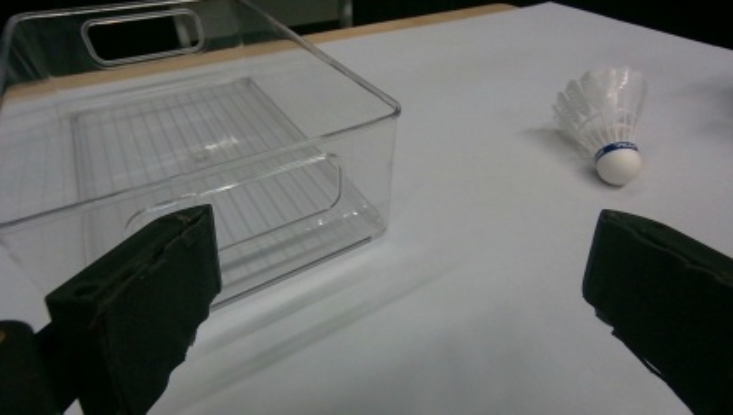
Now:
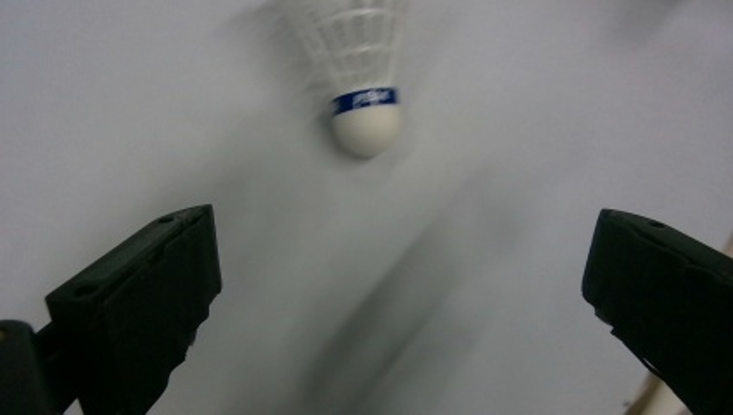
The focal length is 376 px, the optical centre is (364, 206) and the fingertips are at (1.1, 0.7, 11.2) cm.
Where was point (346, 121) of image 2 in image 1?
[608, 157]
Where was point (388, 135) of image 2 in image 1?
[634, 170]
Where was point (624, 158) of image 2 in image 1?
out of view
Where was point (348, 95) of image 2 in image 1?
[604, 148]
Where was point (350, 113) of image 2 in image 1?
[611, 153]
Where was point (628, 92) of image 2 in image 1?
out of view
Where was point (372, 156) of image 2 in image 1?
[623, 185]
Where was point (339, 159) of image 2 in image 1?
[599, 188]
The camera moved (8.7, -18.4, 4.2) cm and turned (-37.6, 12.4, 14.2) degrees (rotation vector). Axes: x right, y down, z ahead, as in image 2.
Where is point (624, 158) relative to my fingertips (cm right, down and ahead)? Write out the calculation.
Same point in image 1: out of view, so can't triangulate
Depth by eye ~ 16.9 cm
Right of the camera = (x - centre x) * depth / focal length = (624 - 364) * 16.9 / 376 = 11.7 cm
Down from the camera = (y - centre y) * depth / focal length = (158 - 206) * 16.9 / 376 = -2.2 cm
From the fingertips = (right, down, depth) - fingertips = (11.7, -2.2, 16.9) - (1.1, 0.7, 11.2) = (10.6, -2.9, 5.7) cm
Is that point where the fingertips would close? no
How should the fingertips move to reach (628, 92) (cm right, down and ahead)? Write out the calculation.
Same point in image 1: out of view, so can't triangulate
Depth by eye ~ 17.6 cm
Right of the camera ~ 12.5 cm
Down from the camera ~ -5.4 cm
From the fingertips = (right, down, depth) - fingertips = (12.5, -5.4, 17.6) - (1.1, 0.7, 11.2) = (11.4, -6.1, 6.4) cm
Is that point where the fingertips would close? no
